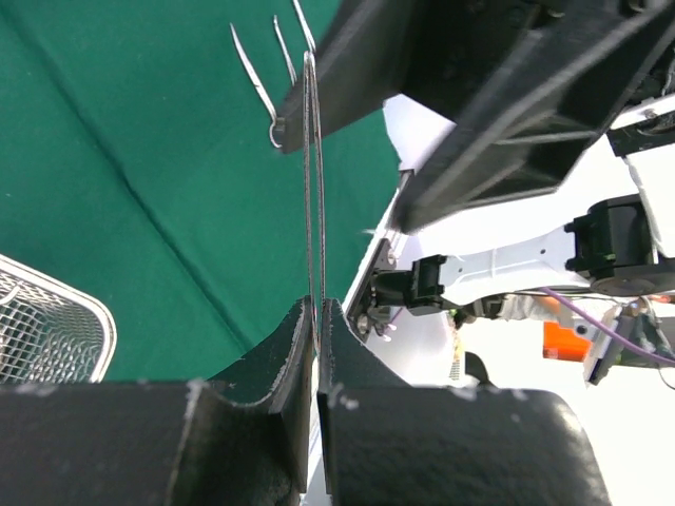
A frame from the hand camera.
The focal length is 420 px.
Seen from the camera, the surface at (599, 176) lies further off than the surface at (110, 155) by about 375 millimetres.
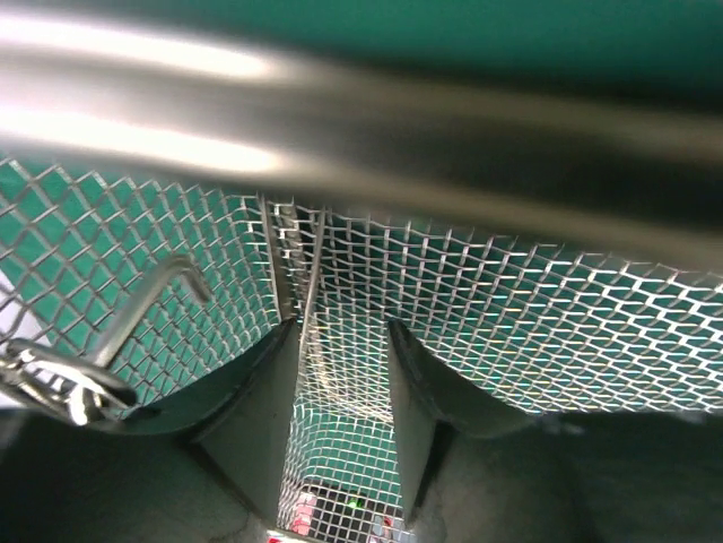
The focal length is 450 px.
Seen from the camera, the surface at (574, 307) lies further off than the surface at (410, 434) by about 45 millimetres.
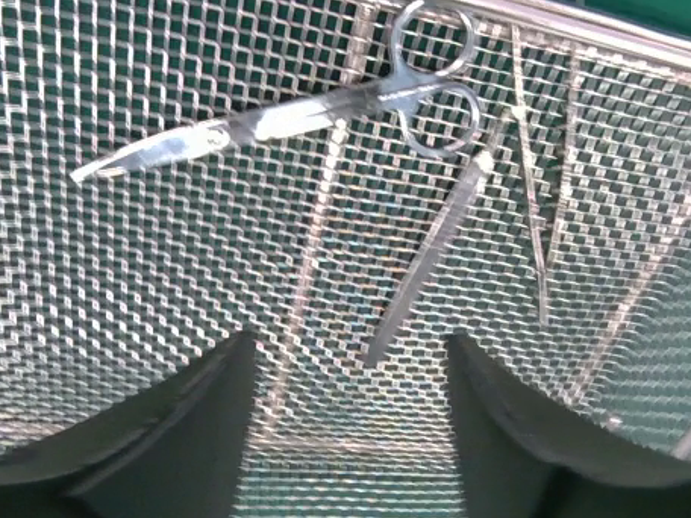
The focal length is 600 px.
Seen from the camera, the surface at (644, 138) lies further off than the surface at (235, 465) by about 91 millimetres.
